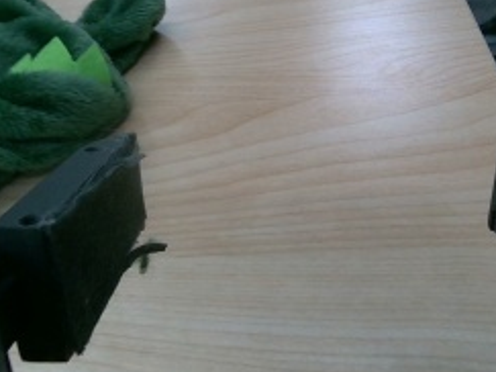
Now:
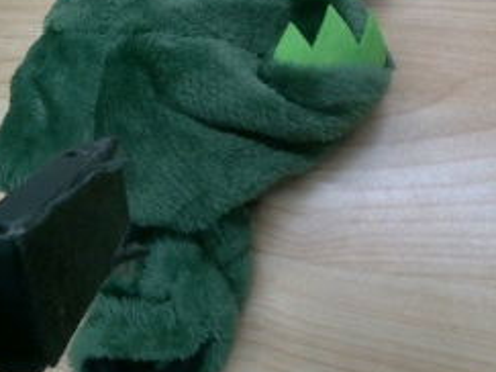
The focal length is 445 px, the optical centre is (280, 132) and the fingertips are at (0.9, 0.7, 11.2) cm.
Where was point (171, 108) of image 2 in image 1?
out of view
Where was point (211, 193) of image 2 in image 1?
out of view
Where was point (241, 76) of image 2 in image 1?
out of view
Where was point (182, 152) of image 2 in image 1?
out of view
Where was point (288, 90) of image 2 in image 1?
[3, 90]
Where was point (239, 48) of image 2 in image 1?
out of view
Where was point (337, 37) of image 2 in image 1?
[54, 55]
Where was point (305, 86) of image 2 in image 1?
[13, 84]
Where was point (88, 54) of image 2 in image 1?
out of view
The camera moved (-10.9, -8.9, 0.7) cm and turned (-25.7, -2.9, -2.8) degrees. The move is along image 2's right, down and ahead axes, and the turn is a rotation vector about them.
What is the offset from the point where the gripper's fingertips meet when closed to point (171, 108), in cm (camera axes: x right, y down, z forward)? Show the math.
Match in image 1: out of view, so can't triangulate
Depth by eye ≈ 16.2 cm
Right of the camera = (x − centre x) × depth ÷ focal length = (171 − 280) × 16.2 ÷ 445 = -4.0 cm
Down from the camera = (y − centre y) × depth ÷ focal length = (108 − 132) × 16.2 ÷ 445 = -0.9 cm
Offset = (right, down, depth) − fingertips = (-4.0, -0.9, 16.2) − (0.9, 0.7, 11.2) = (-4.9, -1.6, 5.0) cm
Would closing now pinch that exact spot? no
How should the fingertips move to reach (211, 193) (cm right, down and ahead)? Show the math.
Match in image 1: out of view, so can't triangulate
Depth by eye ≈ 15.6 cm
Right of the camera = (x − centre x) × depth ÷ focal length = (211 − 280) × 15.6 ÷ 445 = -2.4 cm
Down from the camera = (y − centre y) × depth ÷ focal length = (193 − 132) × 15.6 ÷ 445 = 2.1 cm
Offset = (right, down, depth) − fingertips = (-2.4, 2.1, 15.6) − (0.9, 0.7, 11.2) = (-3.3, 1.4, 4.4) cm
Would closing now pinch that exact spot? no
